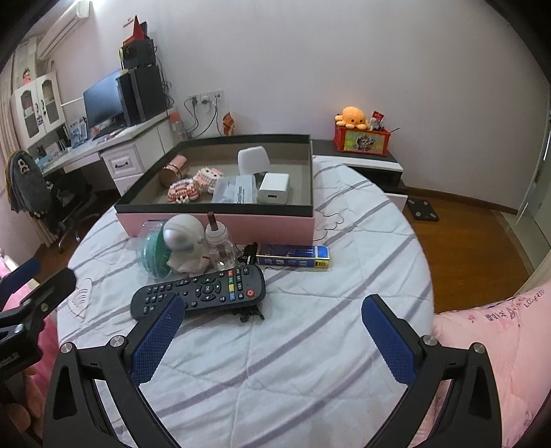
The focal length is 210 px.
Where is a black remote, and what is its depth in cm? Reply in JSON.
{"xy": [200, 291], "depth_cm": 19.2}
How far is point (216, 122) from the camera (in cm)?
130.5
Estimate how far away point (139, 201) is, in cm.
30.5
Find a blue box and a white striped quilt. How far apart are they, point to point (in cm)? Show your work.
Blue box: pixel (293, 260), depth ~ 22.6 cm
White striped quilt: pixel (276, 372), depth ~ 15.0 cm
Offset across the image ~ 8.9 cm
Depth offset = 22.6 - 15.0 = 7.6 cm
Distance = sqrt(offset across the image**2 + depth offset**2) = sqrt(8.9**2 + 7.6**2) = 11.7 cm
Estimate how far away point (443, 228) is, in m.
1.212
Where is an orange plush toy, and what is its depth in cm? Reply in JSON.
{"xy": [355, 117], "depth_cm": 101.8}
